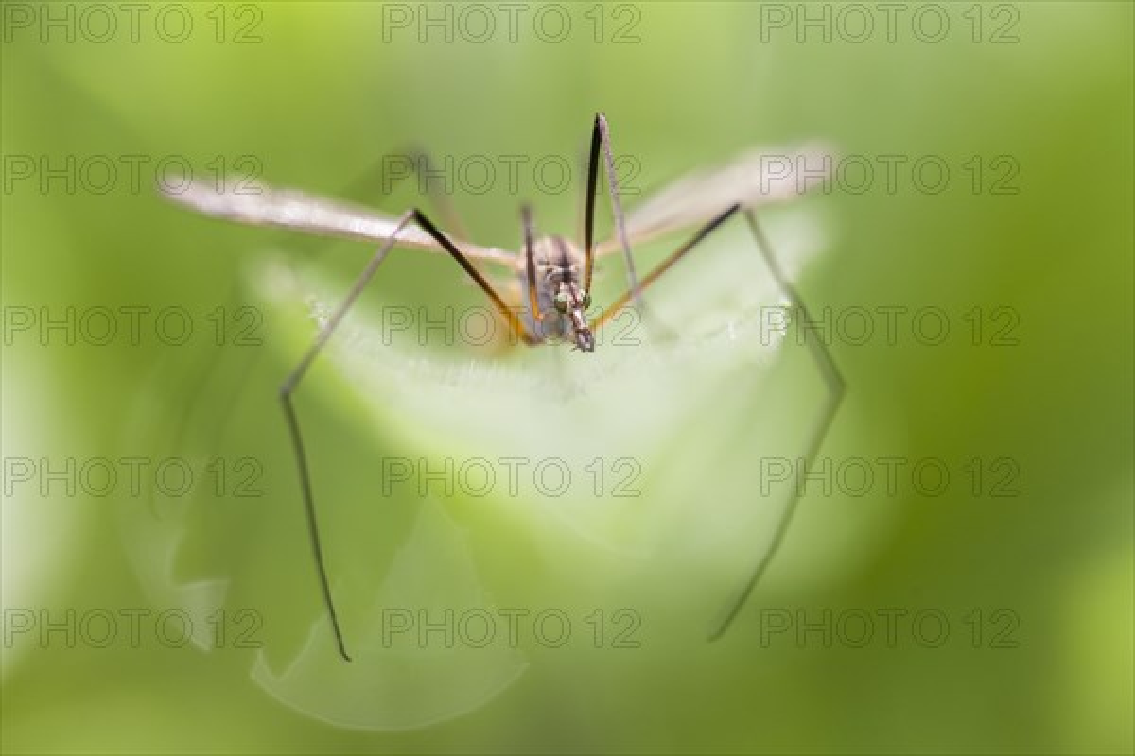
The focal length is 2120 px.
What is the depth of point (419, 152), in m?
0.129
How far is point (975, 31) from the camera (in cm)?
12.6
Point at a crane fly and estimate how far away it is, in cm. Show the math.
Location: (536, 273)
Edges: (173, 199), (774, 261)
Size in pixels = √((774 − 173)² + (261 − 199)²) = 604 px
Physical size ≈ 3.3 cm
Depth = focal length × physical size ÷ size in pixels = 2120 × 3.3 ÷ 604 = 11.6 cm
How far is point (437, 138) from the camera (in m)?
0.130
